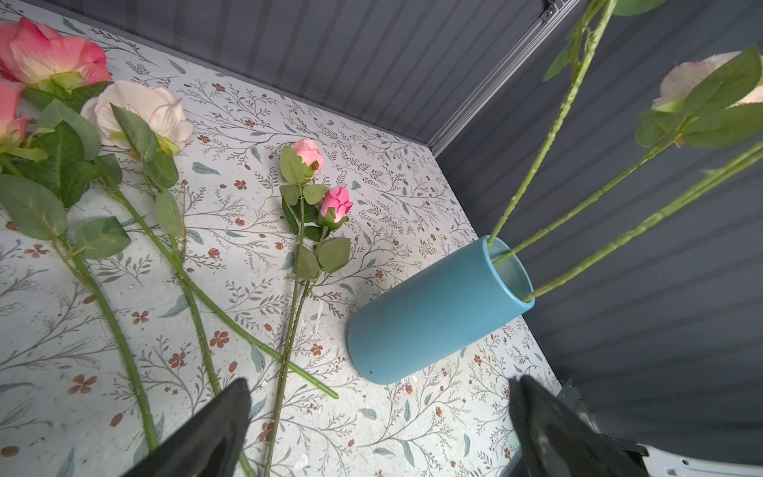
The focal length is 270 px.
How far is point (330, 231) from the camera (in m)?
0.42
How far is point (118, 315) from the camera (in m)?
0.23
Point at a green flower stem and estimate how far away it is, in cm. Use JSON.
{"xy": [597, 33], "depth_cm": 16.3}
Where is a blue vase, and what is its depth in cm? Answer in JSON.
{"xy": [459, 299], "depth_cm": 23.8}
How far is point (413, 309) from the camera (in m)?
0.27
